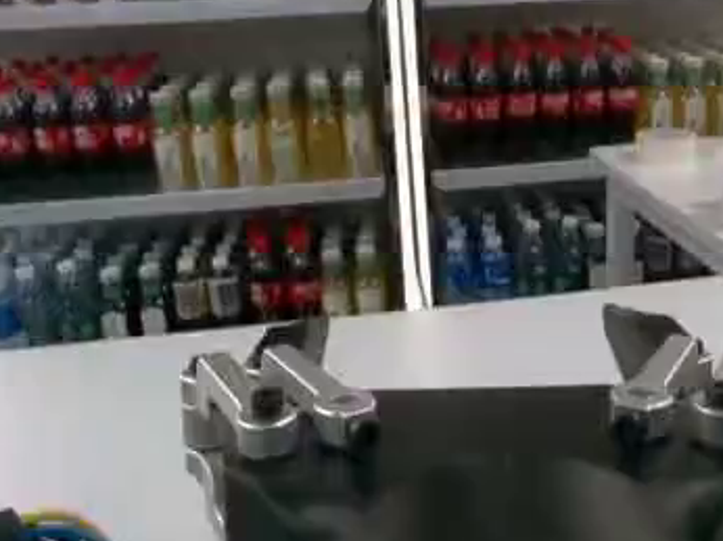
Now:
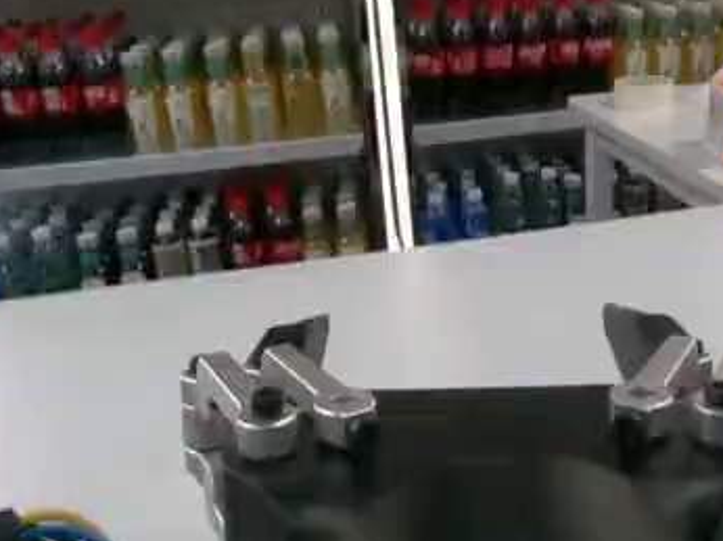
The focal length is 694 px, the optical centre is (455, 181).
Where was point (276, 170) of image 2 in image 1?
[298, 211]
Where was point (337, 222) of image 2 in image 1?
[356, 264]
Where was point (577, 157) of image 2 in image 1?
[599, 206]
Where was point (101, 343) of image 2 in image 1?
[100, 402]
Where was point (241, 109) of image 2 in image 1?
[264, 150]
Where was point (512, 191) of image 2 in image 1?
[533, 238]
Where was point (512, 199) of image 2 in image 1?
[533, 247]
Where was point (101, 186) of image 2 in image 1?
[127, 222]
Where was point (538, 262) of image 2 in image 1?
[544, 331]
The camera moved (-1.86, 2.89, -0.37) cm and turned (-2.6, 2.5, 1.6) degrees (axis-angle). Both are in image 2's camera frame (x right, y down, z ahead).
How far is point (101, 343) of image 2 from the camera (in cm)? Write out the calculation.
Match in image 1: (100, 402)
Lens distortion: small
With the camera's turn undone = (100, 402) rotated by (2.6, -2.5, -1.6) degrees = (72, 383)
Parallax in y = 383 - 343 = 40 px
Pixels from centre = 383 - 181 = 202 px
Depth = (focal length × move down - pixels from centre × move ahead) / parallax = (694 × 2.89 - 202 × (-0.37)) / 40 = (2005.66 - (-74.74)) / 40 = 2080.4 / 40 = 52.0 cm
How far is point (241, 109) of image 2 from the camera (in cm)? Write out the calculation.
Match in image 1: (264, 150)
Lens distortion: small
With the camera's turn undone = (264, 150) rotated by (2.6, -2.5, -1.6) degrees = (229, 124)
Parallax in y = 124 - 109 = 15 px
Pixels from centre = 124 - 181 = -57 px
Depth = (focal length × move down - pixels from centre × move ahead) / parallax = (694 × 2.89 - (-57) × (-0.37)) / 15 = (2005.66 - 21.09) / 15 = 1984.57 / 15 = 132.3 cm
